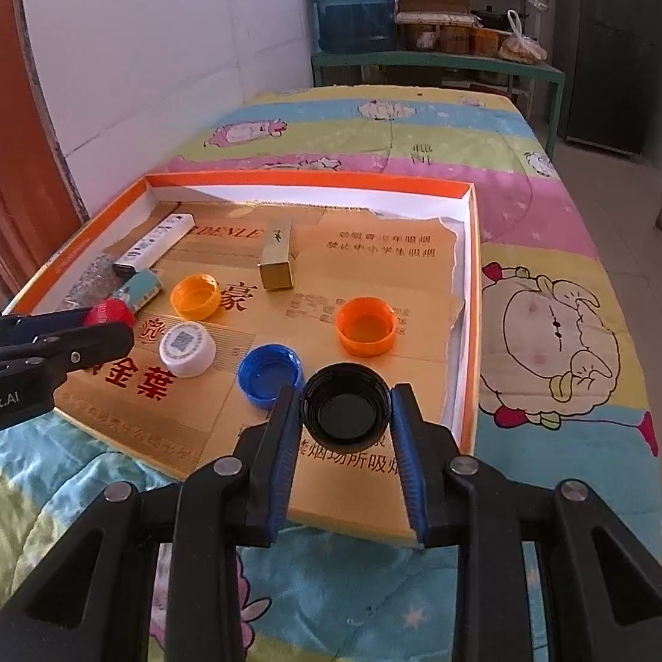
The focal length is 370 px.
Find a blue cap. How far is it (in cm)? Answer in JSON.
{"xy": [269, 366], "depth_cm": 17.6}
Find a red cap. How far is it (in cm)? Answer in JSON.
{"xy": [111, 309], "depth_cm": 17.0}
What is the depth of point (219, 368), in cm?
18.6
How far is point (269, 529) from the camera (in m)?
0.06
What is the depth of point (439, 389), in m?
0.17
